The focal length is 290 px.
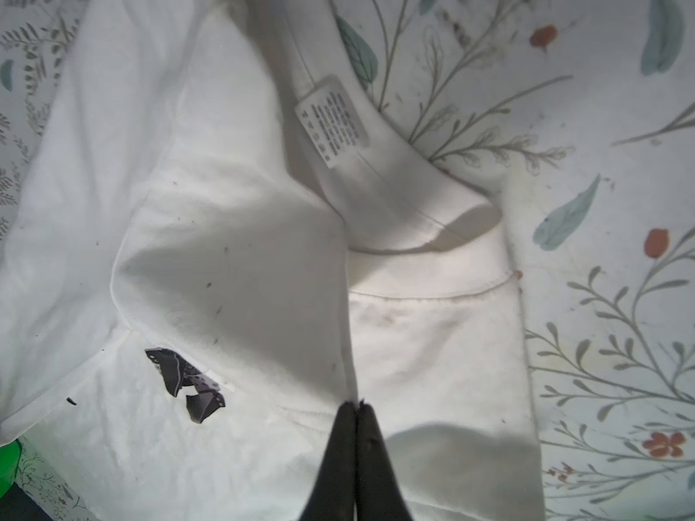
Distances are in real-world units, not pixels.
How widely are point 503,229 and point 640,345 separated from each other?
3.01 inches

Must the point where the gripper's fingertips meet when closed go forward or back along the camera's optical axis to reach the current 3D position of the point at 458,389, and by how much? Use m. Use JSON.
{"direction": "forward", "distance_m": 0.062}

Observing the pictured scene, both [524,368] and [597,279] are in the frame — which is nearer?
[597,279]

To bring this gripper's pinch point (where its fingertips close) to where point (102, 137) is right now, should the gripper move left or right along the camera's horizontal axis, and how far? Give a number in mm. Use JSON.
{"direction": "left", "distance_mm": 148}

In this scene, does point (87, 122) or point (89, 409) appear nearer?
point (87, 122)

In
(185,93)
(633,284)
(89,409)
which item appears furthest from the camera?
(89,409)

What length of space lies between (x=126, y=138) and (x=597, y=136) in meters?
0.230

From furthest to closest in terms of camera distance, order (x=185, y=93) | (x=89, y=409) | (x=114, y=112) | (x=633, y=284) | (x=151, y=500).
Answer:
1. (x=151, y=500)
2. (x=89, y=409)
3. (x=114, y=112)
4. (x=185, y=93)
5. (x=633, y=284)

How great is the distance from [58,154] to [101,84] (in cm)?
6.7

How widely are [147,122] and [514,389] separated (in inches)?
9.23

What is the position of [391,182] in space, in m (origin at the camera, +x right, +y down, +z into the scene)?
(0.020, -0.033, 0.132)

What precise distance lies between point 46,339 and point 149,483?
19.4 cm

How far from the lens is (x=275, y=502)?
0.901ft

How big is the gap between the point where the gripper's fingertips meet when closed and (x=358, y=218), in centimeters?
8.4

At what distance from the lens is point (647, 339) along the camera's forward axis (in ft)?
0.397

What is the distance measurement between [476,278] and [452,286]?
1.1 cm

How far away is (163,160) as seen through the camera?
0.530 ft

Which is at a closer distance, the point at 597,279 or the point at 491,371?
the point at 597,279

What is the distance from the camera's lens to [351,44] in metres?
0.120

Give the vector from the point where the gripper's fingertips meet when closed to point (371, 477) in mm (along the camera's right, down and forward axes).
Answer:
(3, -4, -31)

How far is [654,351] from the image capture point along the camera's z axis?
122 millimetres

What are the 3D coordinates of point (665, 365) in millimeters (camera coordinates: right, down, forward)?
(138, 42, 122)

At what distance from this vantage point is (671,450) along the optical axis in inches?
5.30

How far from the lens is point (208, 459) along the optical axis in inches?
11.29

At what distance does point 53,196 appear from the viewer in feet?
0.698

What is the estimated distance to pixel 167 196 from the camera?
16.9 centimetres

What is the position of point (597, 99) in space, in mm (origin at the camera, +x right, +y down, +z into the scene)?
(89, -53, 99)
